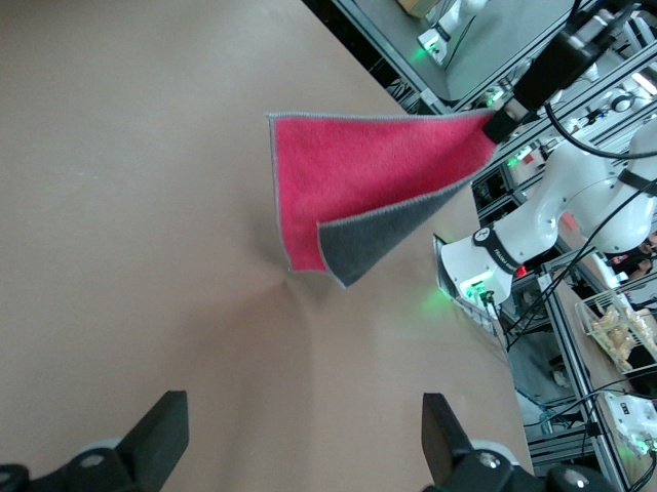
<question>Depth comparison between the surface at (443, 89) and the surface at (270, 425): which is farther?</question>
<answer>surface at (443, 89)</answer>
<question>What's the depth to the surface at (313, 278) in millimeters?</question>
<answer>595</answer>
<question>Is the towel at (360, 174) in excess of 250 mm from the lens?</question>
<answer>yes</answer>
